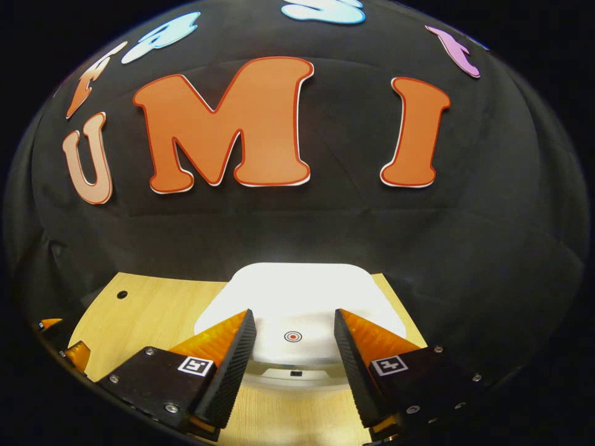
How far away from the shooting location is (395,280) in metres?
0.621

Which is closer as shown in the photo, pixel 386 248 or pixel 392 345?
pixel 392 345

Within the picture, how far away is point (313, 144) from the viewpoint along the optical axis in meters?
0.330

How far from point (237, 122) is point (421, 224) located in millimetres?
508

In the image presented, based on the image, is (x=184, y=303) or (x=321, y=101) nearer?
(x=321, y=101)

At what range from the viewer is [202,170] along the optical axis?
341 mm

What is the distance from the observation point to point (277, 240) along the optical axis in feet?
1.544

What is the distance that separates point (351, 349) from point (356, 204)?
0.365 m

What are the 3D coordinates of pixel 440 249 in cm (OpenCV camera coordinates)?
(44.7, 8.9, 49.8)

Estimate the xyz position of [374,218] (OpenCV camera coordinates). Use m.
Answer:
(0.180, -0.011, 0.442)

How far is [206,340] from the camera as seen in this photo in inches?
3.52

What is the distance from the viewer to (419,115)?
28.2 cm

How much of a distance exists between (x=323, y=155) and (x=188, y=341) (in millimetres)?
359

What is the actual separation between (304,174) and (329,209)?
0.104m

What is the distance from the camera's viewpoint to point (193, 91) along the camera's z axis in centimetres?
23.7

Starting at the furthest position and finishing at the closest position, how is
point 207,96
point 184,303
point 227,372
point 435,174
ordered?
point 184,303
point 435,174
point 207,96
point 227,372

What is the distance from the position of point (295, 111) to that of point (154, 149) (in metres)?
0.288

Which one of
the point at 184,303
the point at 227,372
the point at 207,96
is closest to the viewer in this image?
the point at 227,372

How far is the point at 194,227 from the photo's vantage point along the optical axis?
438 millimetres

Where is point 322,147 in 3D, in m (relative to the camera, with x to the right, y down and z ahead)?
(0.046, -0.156, 0.334)

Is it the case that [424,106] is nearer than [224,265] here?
Yes

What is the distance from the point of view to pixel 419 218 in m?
0.448
